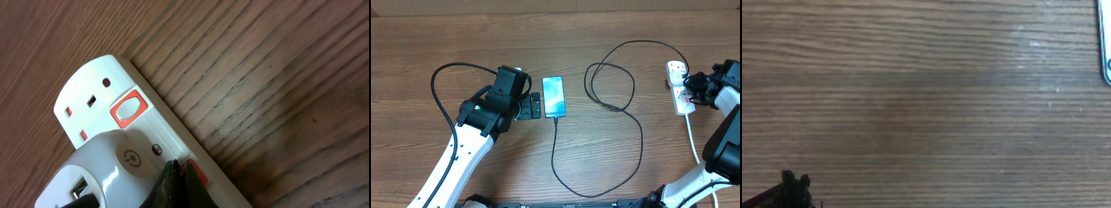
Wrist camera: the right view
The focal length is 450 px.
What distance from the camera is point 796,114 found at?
11.97 inches

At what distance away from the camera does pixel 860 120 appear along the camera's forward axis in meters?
0.299

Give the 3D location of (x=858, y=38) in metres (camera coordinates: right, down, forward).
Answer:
(-0.040, -0.041, 0.294)

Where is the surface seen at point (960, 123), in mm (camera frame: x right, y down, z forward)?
(22, 13, 290)

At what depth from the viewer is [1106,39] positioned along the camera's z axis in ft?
0.868

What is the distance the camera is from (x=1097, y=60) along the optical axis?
27.3cm

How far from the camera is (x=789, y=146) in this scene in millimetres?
307

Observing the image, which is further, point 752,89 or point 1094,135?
point 752,89

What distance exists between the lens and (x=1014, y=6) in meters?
0.278

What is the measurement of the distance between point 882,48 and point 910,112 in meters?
0.044

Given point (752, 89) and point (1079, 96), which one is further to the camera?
point (752, 89)

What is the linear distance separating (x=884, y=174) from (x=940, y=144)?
0.128ft

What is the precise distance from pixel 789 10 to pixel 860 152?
98mm

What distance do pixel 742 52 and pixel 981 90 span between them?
0.484 ft

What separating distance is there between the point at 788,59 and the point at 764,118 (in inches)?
1.54

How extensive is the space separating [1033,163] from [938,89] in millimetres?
76

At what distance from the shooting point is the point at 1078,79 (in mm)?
276

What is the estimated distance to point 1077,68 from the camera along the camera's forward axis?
27.6 centimetres

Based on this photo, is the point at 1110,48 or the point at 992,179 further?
the point at 992,179

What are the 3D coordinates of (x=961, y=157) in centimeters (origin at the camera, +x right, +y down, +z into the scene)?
(2.3, 3.3, 29.2)

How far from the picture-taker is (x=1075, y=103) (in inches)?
10.95
